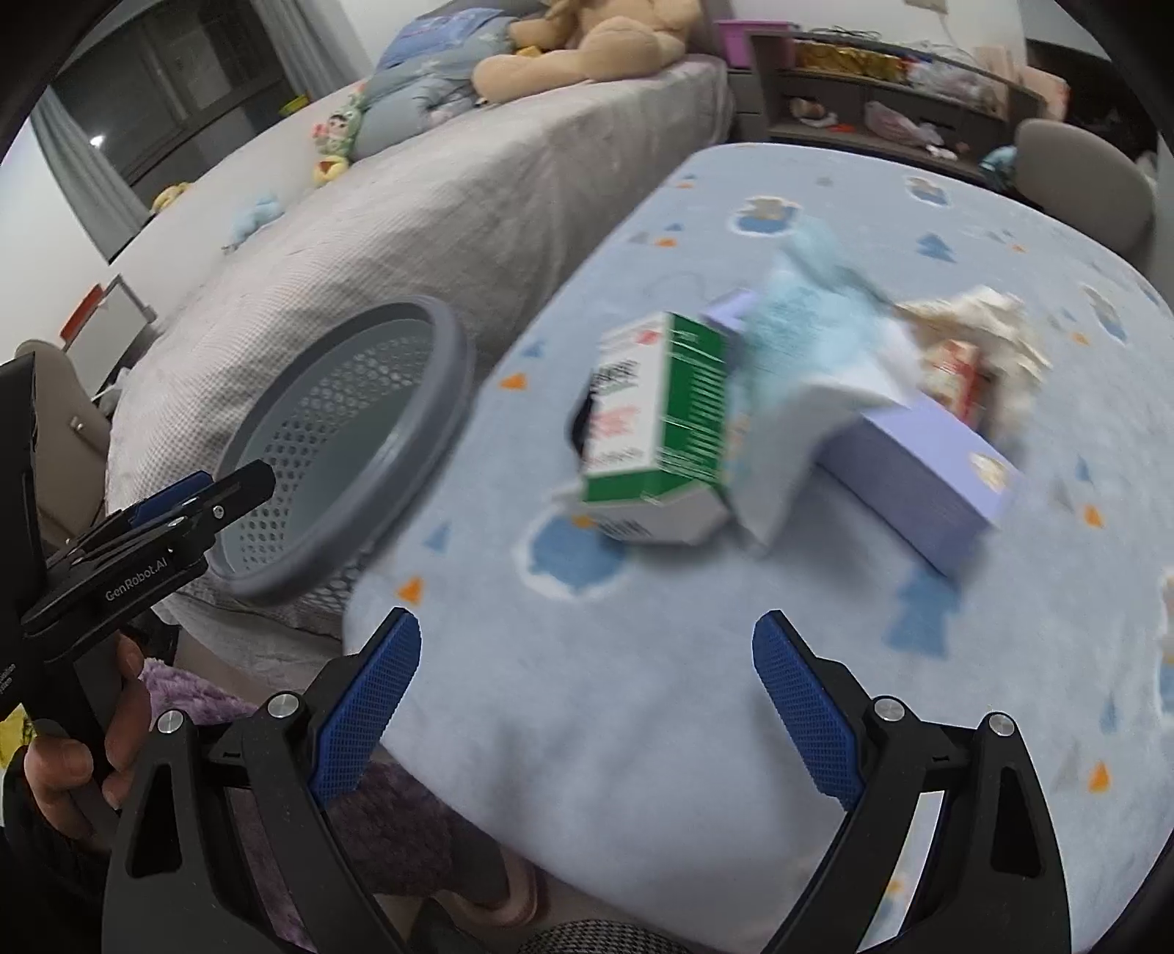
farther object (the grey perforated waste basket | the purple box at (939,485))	the grey perforated waste basket
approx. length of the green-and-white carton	91 mm
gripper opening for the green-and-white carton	53 mm
